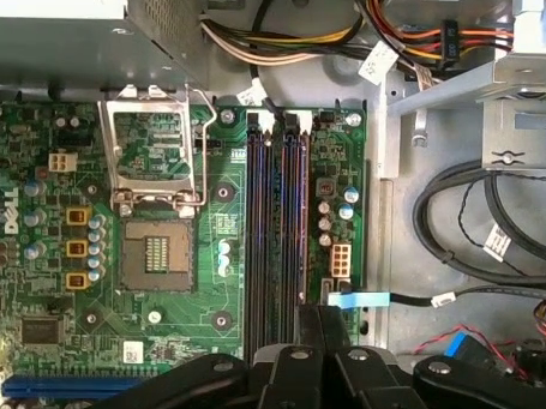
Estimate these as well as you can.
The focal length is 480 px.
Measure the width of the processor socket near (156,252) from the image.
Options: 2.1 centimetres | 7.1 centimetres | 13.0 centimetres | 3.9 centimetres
3.9 centimetres
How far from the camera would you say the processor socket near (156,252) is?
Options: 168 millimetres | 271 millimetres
271 millimetres
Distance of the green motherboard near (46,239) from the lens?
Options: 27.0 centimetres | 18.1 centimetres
27.0 centimetres
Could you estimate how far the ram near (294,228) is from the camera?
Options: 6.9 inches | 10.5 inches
10.5 inches
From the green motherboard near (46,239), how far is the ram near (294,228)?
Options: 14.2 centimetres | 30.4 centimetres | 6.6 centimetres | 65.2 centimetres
14.2 centimetres
